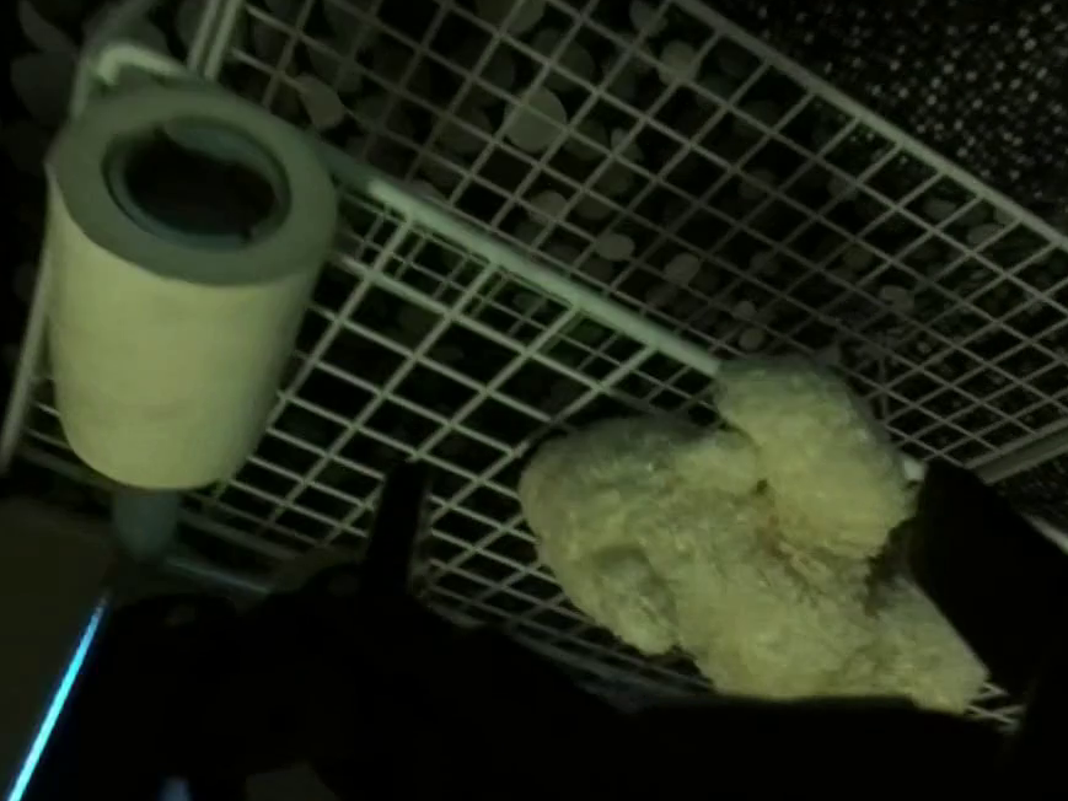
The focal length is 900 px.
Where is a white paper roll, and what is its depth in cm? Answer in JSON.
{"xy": [182, 277], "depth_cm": 20.2}
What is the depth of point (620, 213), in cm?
48.6
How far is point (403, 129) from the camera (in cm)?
46.6
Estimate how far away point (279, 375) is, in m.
0.258
